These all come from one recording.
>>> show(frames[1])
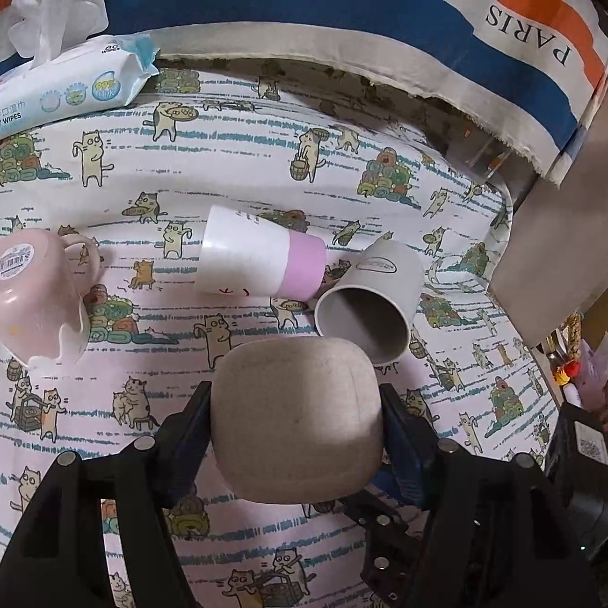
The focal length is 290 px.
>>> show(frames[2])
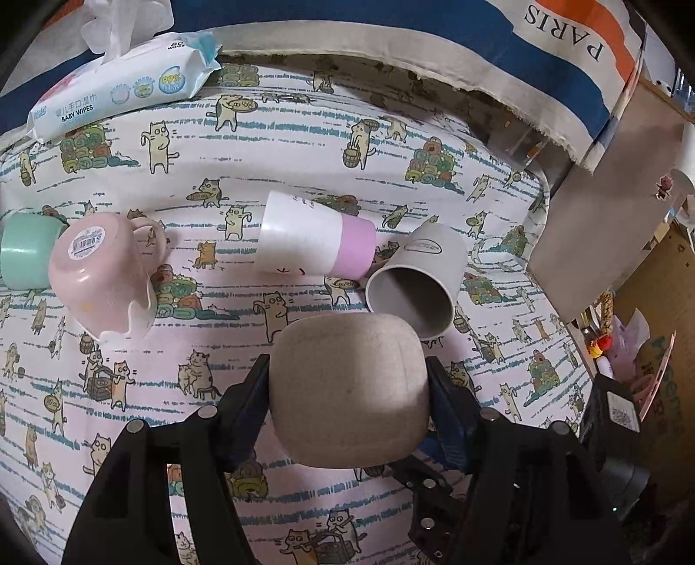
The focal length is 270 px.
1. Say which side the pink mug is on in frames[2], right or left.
left
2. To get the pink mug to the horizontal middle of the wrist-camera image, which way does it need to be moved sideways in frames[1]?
right
